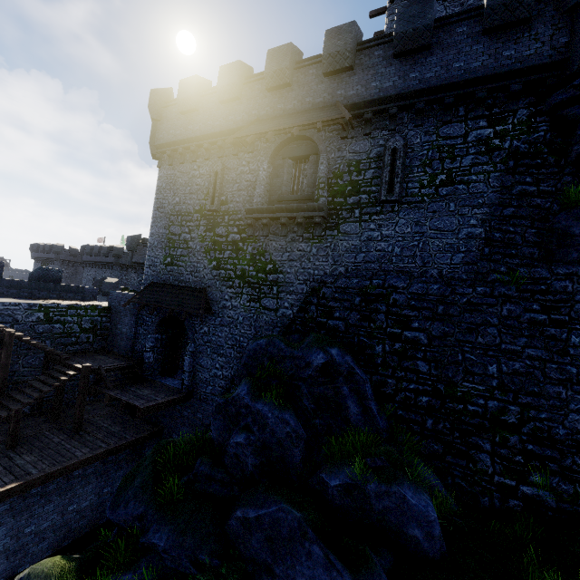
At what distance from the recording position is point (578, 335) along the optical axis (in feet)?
27.1

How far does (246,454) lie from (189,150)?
53.6 feet

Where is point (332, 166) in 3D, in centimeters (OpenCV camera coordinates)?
(188, -553, 1297)

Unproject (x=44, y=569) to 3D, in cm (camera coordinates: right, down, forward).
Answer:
(-701, 800, 830)

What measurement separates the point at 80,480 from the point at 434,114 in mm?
21449

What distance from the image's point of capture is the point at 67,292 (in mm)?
19703

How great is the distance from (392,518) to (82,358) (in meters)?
17.0

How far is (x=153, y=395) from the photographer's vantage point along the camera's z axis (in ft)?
46.8

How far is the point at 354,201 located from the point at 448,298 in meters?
5.38

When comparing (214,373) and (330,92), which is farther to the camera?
(214,373)

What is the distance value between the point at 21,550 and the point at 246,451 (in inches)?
424

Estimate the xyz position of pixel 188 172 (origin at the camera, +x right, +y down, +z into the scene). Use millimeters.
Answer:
(-6015, -6924, 17109)

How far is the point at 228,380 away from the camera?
47.3 ft

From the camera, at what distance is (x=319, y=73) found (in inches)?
521

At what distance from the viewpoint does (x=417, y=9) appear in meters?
11.0

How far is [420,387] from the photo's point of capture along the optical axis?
974 centimetres

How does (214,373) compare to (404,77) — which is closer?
(404,77)

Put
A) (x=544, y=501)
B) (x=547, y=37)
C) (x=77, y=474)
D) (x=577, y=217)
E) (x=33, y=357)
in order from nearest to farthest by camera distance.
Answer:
(x=544, y=501) → (x=577, y=217) → (x=547, y=37) → (x=77, y=474) → (x=33, y=357)

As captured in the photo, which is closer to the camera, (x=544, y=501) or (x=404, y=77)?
(x=544, y=501)

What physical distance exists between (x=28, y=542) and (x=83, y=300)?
13.8 m

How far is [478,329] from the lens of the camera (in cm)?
953

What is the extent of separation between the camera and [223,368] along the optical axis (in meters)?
14.6

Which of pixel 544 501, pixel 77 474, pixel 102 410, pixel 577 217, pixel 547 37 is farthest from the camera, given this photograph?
pixel 102 410
